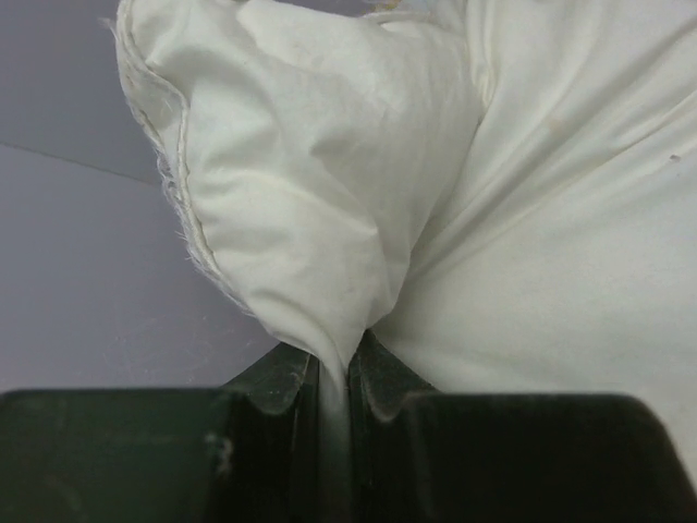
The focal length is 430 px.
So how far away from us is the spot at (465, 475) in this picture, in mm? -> 36 millimeters
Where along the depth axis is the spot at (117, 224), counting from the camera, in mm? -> 403 millimeters
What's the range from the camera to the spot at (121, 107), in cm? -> 39.0 centimeters
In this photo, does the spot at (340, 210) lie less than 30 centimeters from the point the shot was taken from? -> yep
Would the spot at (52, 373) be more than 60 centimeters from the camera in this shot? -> nope
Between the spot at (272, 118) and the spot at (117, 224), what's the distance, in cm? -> 32.4 centimeters
